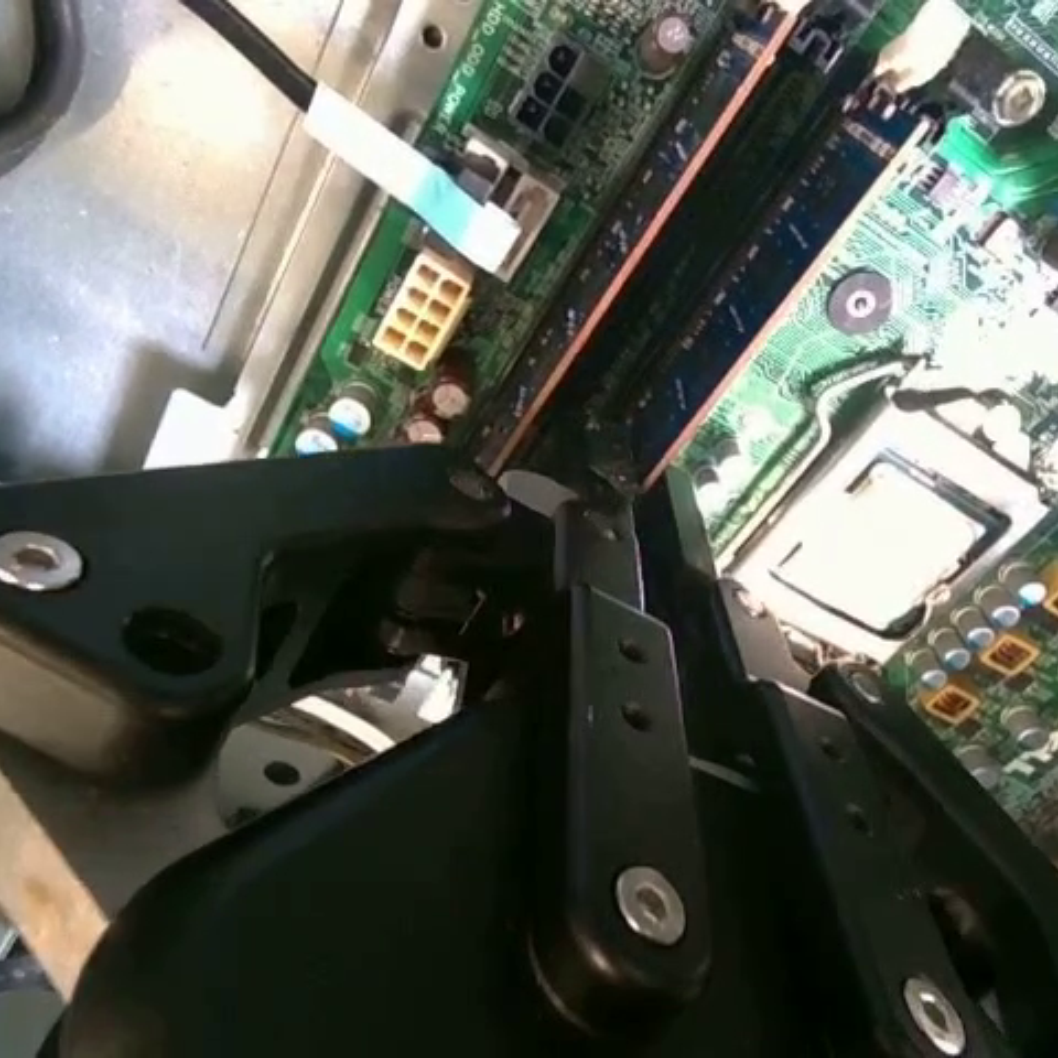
Operator: How wide is the square silver processor chip located at (911, 508), so I know how far to open the claw, in centimetres? Just the number.
Robot: 5.4
